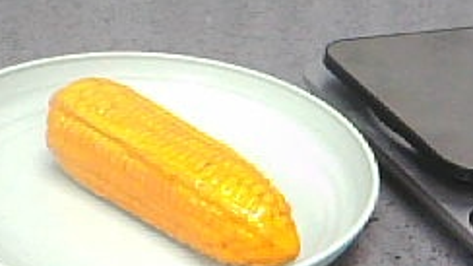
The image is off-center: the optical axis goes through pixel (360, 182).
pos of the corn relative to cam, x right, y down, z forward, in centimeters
(-9.8, -1.6, 38.8)
